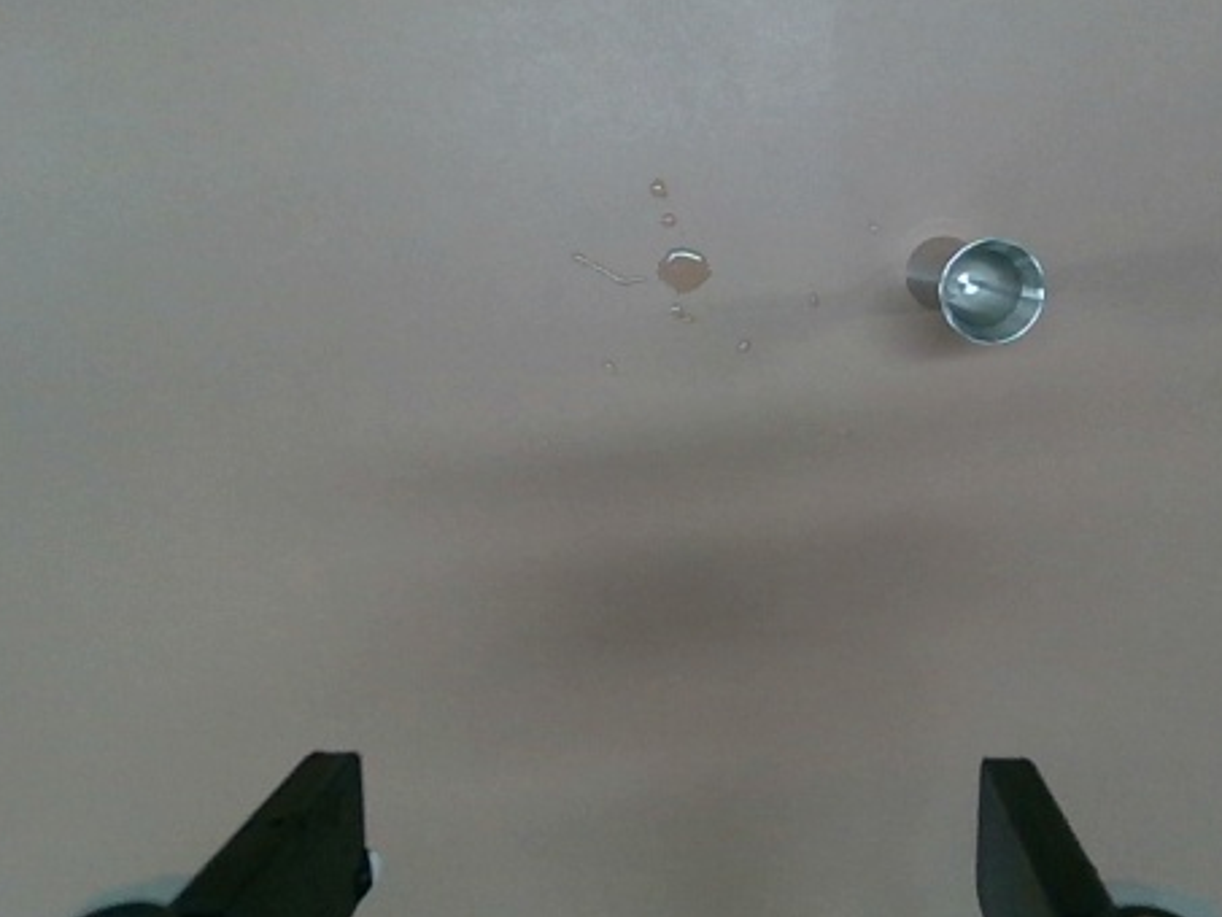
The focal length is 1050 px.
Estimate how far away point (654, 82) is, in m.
0.557
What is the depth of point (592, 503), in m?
0.600
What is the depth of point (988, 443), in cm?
59.8
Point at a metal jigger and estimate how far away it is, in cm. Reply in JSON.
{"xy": [983, 284], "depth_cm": 51.2}
